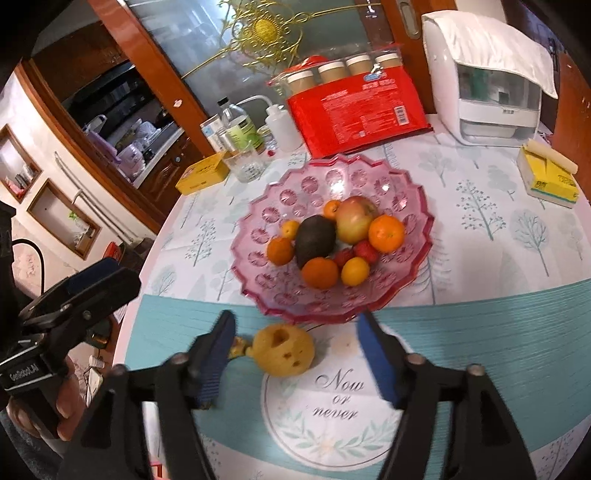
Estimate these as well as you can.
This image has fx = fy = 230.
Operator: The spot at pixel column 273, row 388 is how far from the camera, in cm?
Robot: about 25.8 centimetres
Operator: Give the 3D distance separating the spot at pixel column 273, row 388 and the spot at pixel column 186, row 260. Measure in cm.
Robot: about 34.2 centimetres
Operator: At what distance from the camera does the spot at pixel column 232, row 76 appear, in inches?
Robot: about 19.2 inches
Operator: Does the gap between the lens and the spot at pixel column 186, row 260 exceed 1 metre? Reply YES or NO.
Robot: NO
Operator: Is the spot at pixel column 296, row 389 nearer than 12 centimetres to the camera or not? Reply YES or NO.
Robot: NO
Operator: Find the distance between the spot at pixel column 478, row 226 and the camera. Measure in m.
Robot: about 0.258 metres
